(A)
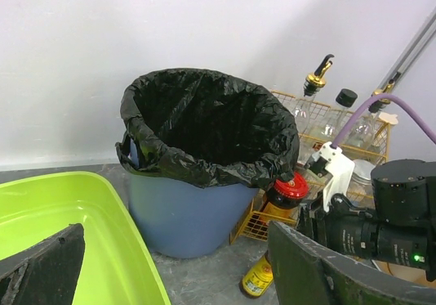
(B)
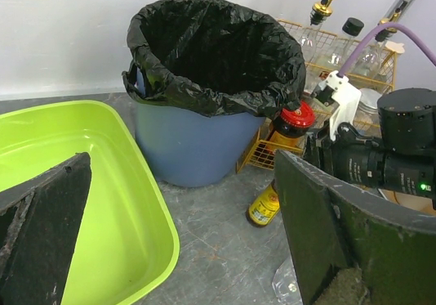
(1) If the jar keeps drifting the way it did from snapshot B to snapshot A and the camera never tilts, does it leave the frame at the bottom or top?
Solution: bottom
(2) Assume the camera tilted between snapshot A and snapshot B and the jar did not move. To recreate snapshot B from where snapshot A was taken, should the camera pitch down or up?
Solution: down
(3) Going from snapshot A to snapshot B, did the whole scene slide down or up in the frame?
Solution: up
